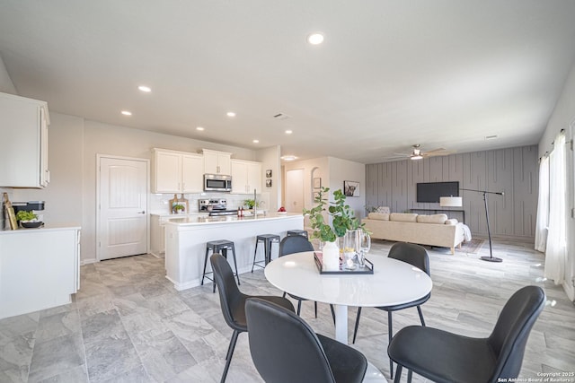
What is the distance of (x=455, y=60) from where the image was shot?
2541 millimetres

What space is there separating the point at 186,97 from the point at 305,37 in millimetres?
2062

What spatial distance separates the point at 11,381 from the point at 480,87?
536cm

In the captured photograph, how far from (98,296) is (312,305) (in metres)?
2.67

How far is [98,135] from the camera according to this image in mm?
4684

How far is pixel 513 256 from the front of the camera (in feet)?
16.9

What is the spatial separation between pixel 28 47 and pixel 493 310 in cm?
549

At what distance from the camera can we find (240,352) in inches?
79.2

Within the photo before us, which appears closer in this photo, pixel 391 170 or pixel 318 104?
pixel 318 104

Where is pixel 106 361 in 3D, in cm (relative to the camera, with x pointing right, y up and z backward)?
(-139, -131, -187)

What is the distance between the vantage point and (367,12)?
189 centimetres

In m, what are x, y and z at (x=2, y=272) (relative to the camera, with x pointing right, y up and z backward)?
(-2.96, -0.84, -2.53)

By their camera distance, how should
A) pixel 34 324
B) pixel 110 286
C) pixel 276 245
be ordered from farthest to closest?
pixel 276 245 → pixel 110 286 → pixel 34 324

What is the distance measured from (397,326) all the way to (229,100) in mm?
3512

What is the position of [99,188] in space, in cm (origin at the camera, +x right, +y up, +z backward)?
(-359, 5, -465)

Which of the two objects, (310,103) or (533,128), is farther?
(533,128)

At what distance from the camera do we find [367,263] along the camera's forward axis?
182 cm

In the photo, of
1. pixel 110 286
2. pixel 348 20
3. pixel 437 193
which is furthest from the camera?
pixel 437 193

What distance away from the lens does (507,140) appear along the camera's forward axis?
6172 mm

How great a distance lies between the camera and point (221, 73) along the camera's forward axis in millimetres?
2830

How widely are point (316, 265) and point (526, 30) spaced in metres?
2.69

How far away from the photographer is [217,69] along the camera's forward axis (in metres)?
2.73
